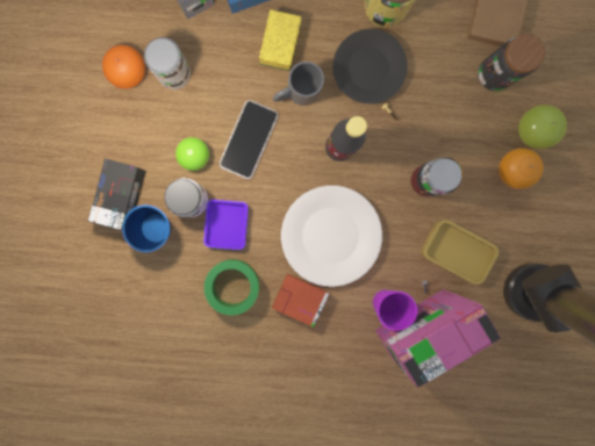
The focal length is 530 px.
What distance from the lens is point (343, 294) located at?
1088 millimetres

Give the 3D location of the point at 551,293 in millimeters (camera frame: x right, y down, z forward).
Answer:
(448, 125, 955)

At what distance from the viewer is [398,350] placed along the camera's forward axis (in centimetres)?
90.6

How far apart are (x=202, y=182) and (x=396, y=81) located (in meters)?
0.440

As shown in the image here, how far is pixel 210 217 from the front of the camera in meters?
1.074

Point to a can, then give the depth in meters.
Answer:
(437, 177), 0.973 meters

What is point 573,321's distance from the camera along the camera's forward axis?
2.780 ft

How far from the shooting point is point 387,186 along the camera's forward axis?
43.01 inches

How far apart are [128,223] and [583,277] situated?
0.921 m

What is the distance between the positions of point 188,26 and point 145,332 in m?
0.633

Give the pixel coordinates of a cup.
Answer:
(145, 228)

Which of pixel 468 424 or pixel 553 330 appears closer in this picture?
pixel 553 330

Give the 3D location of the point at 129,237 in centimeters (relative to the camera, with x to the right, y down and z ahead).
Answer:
(-32.2, 2.8, 99.8)

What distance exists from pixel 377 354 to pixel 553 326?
0.331 m

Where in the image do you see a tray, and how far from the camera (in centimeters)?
[459, 251], 109.5 centimeters

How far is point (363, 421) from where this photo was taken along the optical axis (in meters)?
1.090

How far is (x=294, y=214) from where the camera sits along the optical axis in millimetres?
1068

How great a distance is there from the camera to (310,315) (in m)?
1.054

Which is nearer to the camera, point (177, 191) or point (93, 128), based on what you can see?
point (177, 191)
